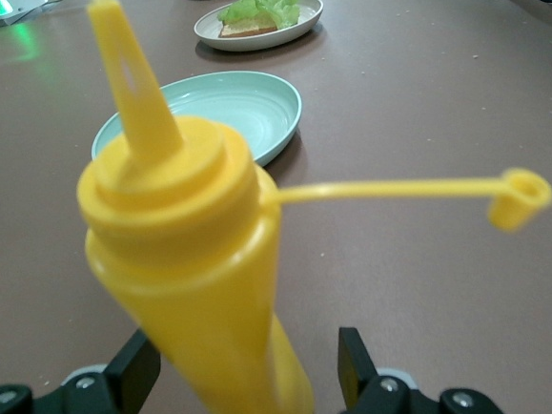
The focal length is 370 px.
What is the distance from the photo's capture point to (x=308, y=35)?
534 mm

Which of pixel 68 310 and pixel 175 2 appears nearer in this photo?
pixel 68 310

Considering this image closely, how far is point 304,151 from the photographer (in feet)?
1.07

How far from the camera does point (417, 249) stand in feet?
0.76

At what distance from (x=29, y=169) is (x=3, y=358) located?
22.4 cm

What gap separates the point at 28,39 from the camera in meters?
0.76

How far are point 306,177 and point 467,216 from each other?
0.12 m

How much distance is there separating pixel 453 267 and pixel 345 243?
0.07 m

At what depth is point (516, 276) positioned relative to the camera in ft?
0.68

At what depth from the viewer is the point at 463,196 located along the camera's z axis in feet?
0.85

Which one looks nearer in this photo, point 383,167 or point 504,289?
point 504,289

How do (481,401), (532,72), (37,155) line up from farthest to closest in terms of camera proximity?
(37,155), (532,72), (481,401)

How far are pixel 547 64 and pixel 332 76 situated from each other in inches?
8.64

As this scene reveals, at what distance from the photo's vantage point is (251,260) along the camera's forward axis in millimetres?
77

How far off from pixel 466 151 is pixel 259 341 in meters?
0.26

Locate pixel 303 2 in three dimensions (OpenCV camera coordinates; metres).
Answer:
(0.045, -0.332, 0.594)

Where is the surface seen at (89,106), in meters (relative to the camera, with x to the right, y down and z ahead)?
(-0.240, -0.130, 0.471)

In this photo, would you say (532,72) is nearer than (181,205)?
No

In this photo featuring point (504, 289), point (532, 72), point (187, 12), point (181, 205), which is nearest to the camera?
point (181, 205)

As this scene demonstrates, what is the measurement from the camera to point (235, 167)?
0.08 metres

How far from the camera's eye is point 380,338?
195 mm

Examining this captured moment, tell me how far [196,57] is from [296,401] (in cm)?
50.2

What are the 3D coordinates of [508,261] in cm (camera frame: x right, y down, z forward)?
(13.7, 3.2, 21.6)
